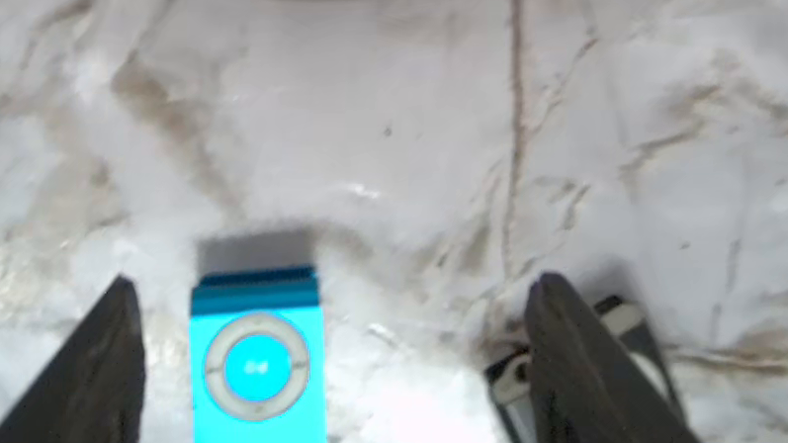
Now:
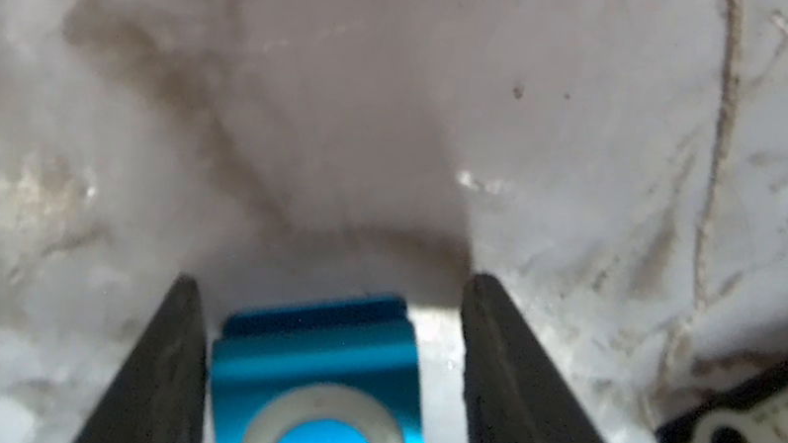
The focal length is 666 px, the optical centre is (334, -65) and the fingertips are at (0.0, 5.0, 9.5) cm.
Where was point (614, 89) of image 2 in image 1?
[448, 132]
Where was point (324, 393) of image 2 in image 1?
[262, 316]
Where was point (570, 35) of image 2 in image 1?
[420, 97]
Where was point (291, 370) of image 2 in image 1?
[240, 304]
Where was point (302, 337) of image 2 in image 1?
[247, 287]
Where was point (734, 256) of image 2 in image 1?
[529, 247]
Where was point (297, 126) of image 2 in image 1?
[251, 149]
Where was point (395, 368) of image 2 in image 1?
[307, 305]
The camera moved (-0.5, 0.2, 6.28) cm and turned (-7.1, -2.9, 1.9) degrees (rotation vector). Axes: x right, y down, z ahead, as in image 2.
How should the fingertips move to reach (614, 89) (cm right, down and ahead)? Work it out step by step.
Same point in image 1: (448, 132)
Lens distortion: small
Without the rotation = (448, 132) rotated by (7.1, 2.9, -1.9) degrees = (484, 42)
Shift in x = 484 - 614 = -130 px
Pixels from centre = 484 - 334 = 150 px
Depth = (focal length * move right - pixels from centre * move ahead) / shift = (666 * (-0.5) - 150 * 6.28) / (-130) = (-333 - 942) / (-130) = -1275 / (-130) = 9.8 cm
Right of the camera ~ 4.2 cm
Down from the camera ~ 2.1 cm
From the fingertips = (right, down, depth) - fingertips = (4.2, 2.1, 9.8) - (0.0, 5.0, 9.5) = (4.2, -2.9, 0.3) cm
Between the fingers? no
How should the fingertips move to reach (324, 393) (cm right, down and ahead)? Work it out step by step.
Same point in image 1: (262, 316)
Lens distortion: small
Without the rotation = (262, 316) rotated by (7.1, 2.9, -1.9) degrees = (310, 214)
Shift in y = 214 - 393 = -179 px
Pixels from centre = 214 - (-65) = 279 px
Depth = (focal length * move down - pixels from centre * move ahead) / shift = (666 * 0.2 - 279 * 6.28) / (-179) = (133.2 - 1752.12) / (-179) = -1618.92 / (-179) = 9.0 cm
Right of the camera ~ -0.1 cm
Down from the camera ~ 5.8 cm
From the fingertips = (right, down, depth) - fingertips = (-0.1, 5.8, 9.0) - (0.0, 5.0, 9.5) = (-0.1, 0.8, -0.5) cm
Between the fingers? yes
